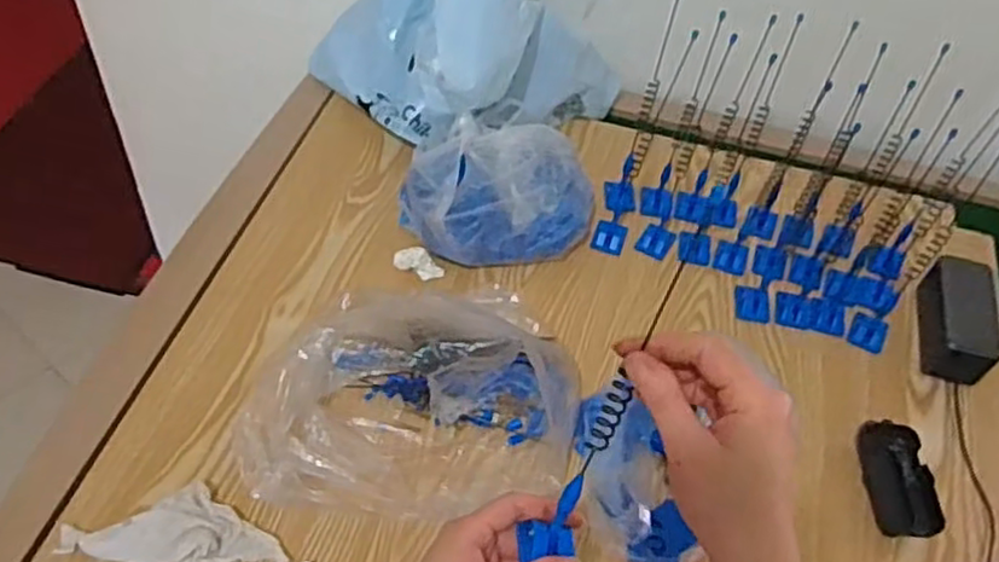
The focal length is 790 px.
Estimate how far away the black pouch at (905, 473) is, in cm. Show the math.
Edges: (882, 420), (916, 539)
Physical size ~ 11.1 cm
Apparent size = sqrt((916 - 882)**2 + (539 - 420)**2) = 124 px
Depth = focal length * physical size / apparent size = 790 * 11.1 / 124 = 70.7 cm
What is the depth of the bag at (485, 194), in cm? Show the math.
Edges: (399, 193), (594, 193)
Physical size ~ 20.4 cm
Apparent size = 594 - 399 = 195 px
Depth = focal length * physical size / apparent size = 790 * 20.4 / 195 = 82.6 cm
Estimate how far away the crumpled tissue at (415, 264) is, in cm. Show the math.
Edges: (395, 252), (444, 275)
Physical size ~ 5.6 cm
Apparent size = sqrt((444 - 395)**2 + (275 - 252)**2) = 54 px
Depth = focal length * physical size / apparent size = 790 * 5.6 / 54 = 81.9 cm
